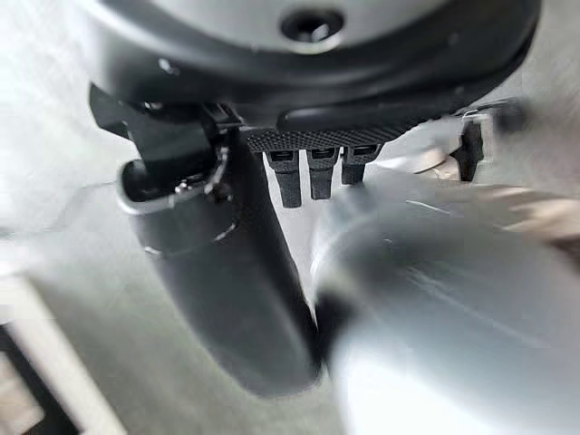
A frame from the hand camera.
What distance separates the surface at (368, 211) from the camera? 13.9 cm
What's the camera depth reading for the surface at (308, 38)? 4.4 cm
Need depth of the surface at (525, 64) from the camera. 51.8 cm
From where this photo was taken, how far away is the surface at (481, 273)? 8.9 cm
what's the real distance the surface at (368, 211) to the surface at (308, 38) 10.5 cm
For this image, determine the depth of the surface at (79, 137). 90.5 cm
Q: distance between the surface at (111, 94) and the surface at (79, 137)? 110.7 cm
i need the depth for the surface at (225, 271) 6.9 cm
